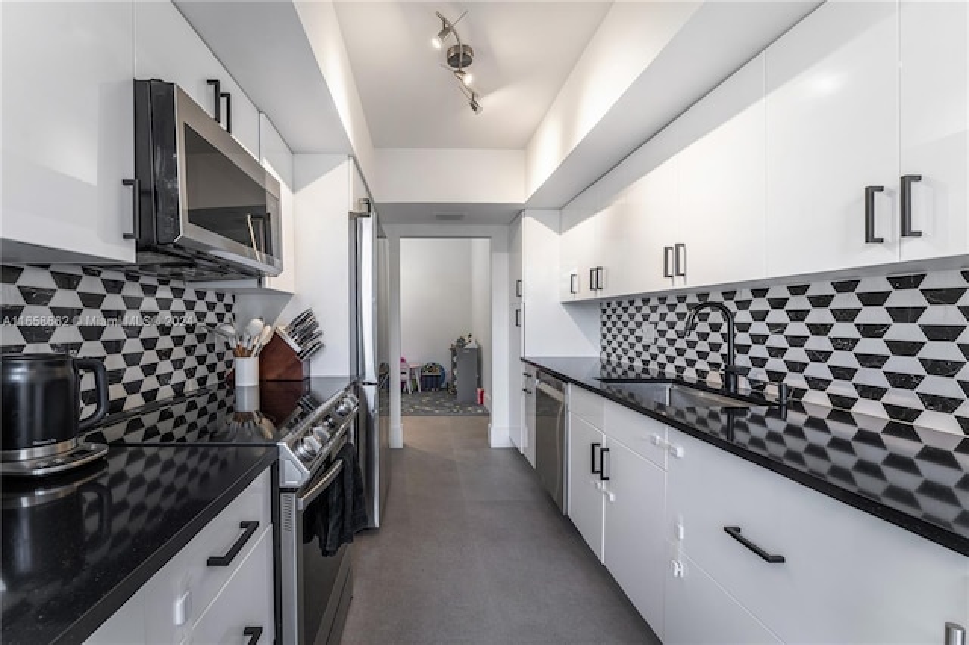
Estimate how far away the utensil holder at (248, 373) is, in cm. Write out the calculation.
Edges: (246, 356), (246, 386)
True span ≈ 13.3 cm
Span in the image = 386 - 356 = 30 px
Focal length ≈ 440 px
Distance = focal length × true span / span in the image = 440 × 13.3 / 30 = 195.1 cm
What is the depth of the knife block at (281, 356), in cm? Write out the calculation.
Edges: (274, 331), (274, 381)
True span ≈ 25.6 cm
Span in the image = 381 - 331 = 50 px
Distance = focal length × true span / span in the image = 440 × 25.6 / 50 = 225.3 cm
